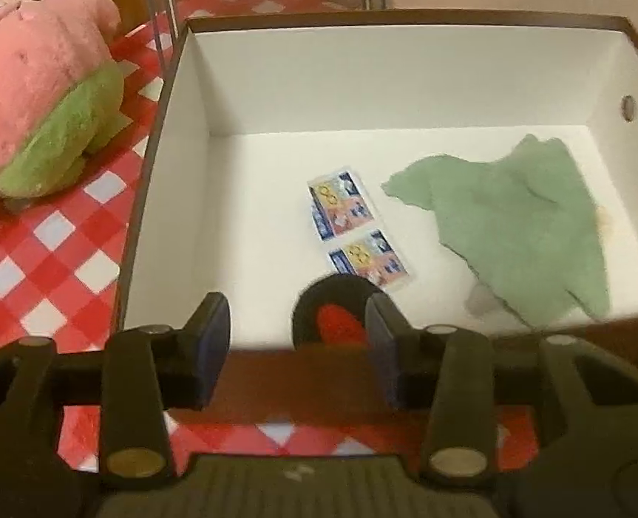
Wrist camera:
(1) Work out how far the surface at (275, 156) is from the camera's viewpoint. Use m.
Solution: 0.431 m, roughly.
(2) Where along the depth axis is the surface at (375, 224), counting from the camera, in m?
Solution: I'd estimate 0.393 m.
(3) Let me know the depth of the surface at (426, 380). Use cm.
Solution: Maybe 10.0 cm.
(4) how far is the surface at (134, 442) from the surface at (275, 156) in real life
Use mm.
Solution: roughly 379 mm
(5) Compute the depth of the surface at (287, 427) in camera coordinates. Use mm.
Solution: Roughly 316 mm.
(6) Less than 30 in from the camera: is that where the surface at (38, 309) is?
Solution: yes
